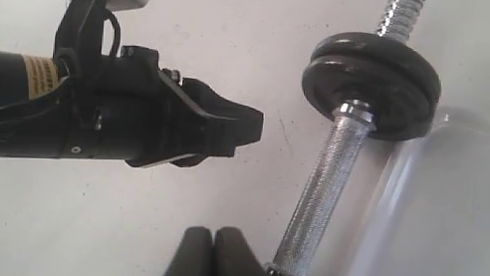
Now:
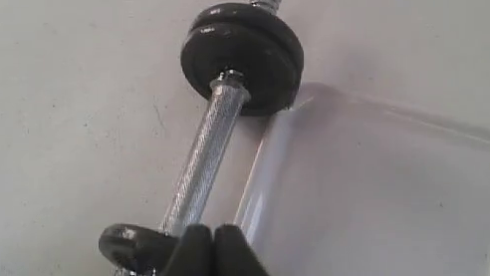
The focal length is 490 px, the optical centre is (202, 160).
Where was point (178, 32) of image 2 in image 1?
[306, 40]
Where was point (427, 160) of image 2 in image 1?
out of view
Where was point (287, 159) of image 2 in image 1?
[413, 189]
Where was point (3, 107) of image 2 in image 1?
hidden
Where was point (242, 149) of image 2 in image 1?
[365, 172]
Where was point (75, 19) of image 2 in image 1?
[204, 24]
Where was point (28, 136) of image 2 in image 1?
hidden
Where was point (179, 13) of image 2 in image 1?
[309, 18]
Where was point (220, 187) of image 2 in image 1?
[339, 211]
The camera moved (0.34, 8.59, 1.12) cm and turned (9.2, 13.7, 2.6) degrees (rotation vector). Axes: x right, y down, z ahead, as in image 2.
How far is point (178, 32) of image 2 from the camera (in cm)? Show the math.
In image 1: (306, 40)
Lens distortion: small
With the camera's turn undone = (306, 40) rotated by (-9.2, -13.7, -2.6) degrees = (182, 121)
Shift in y = 121 − 32 = 89 px
Pixels from centre = 121 − 160 = -39 px
Depth = (focal length × move down − pixels from centre × move ahead) ÷ shift = (490 × 8.59 − (-39) × 1.12) ÷ 89 = (4209.1 − (-43.68)) ÷ 89 = 4252.78 ÷ 89 = 47.8 cm
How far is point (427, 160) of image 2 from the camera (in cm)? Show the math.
In image 1: out of view, so can't triangulate
Depth by eye ≈ 40.4 cm
